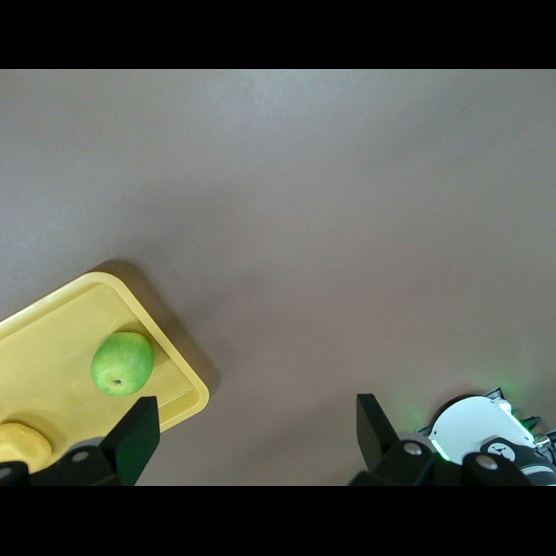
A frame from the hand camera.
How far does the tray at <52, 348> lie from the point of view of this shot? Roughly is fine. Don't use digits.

Forty-six centimetres.

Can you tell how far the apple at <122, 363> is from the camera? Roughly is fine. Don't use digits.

Forty-two centimetres.

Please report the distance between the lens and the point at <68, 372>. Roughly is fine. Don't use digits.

Forty-eight centimetres.

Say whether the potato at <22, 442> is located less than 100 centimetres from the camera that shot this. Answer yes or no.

Yes.

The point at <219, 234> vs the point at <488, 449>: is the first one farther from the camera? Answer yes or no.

No.

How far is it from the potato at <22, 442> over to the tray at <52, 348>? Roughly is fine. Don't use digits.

Fifteen centimetres.

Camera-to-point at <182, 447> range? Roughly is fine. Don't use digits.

Fifty-eight centimetres.

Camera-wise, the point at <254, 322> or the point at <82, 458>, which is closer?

The point at <82, 458>.

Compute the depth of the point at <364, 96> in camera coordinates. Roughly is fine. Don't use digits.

Forty-two centimetres.

